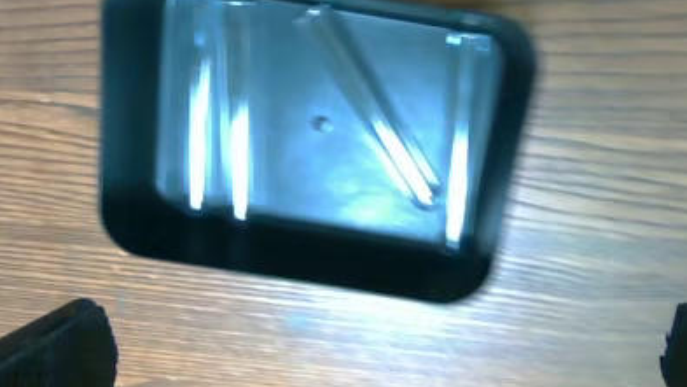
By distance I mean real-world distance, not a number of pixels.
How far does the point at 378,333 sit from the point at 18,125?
8.63 inches

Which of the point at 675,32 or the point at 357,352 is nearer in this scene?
the point at 675,32

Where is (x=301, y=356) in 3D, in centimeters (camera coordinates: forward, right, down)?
(33.1, -2.3, 9.1)

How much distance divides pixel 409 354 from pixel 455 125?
0.435 ft

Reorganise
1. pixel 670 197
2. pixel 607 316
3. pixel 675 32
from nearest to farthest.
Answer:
pixel 675 32 → pixel 670 197 → pixel 607 316

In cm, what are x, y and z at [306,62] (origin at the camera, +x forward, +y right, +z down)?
(27.7, -1.7, -6.4)

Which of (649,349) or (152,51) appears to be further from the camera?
(649,349)

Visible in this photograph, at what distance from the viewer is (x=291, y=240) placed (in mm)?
302

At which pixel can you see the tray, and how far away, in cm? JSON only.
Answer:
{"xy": [133, 209], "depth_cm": 29.1}

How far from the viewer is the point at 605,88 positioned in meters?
0.268

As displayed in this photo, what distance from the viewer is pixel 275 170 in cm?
29.6

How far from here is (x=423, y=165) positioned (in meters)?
0.287

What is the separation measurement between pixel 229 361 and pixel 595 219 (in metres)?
0.216

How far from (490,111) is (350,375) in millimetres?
168

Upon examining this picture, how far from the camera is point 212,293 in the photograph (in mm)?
325

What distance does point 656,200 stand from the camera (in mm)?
282

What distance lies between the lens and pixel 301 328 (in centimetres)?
32.6

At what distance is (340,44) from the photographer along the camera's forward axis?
27.2cm
